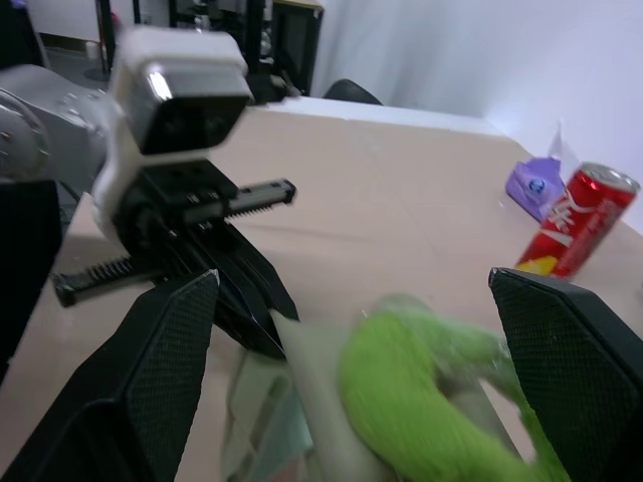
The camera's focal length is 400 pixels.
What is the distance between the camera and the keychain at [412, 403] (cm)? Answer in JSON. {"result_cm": 10}
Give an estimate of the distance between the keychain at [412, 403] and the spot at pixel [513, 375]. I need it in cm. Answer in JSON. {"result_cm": 3}
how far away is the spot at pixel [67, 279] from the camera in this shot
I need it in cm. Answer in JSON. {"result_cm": 16}
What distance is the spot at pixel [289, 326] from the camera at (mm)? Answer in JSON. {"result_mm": 129}
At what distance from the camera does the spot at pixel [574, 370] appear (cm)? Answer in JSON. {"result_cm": 7}
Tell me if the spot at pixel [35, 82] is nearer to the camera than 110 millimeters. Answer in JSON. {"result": false}
